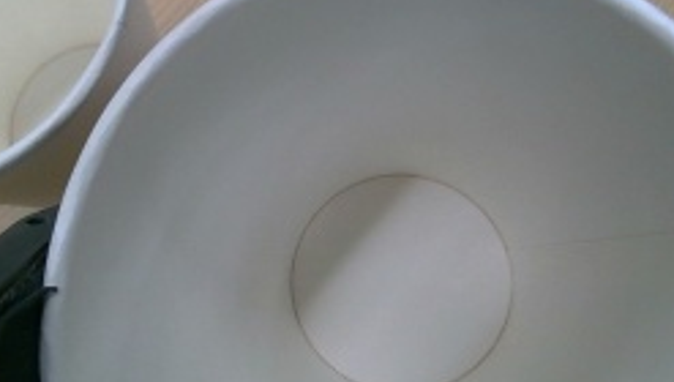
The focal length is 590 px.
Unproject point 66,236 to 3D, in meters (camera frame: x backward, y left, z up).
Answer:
(-0.069, 0.032, -0.005)

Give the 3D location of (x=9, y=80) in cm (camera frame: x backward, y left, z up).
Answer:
(-17.4, 9.8, 3.3)

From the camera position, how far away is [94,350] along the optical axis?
0.074 meters

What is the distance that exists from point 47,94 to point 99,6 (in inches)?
1.43

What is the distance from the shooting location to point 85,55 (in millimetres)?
185

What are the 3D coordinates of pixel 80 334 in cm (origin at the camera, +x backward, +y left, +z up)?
(-7.2, 3.2, -1.8)

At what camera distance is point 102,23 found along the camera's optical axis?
6.86 inches

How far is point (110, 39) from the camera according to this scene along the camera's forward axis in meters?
0.089

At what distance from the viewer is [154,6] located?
19.0 centimetres

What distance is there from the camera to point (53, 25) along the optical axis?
0.556ft

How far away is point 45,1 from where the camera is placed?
157 millimetres

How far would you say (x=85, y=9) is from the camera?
0.165 metres

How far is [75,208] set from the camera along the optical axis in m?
0.069
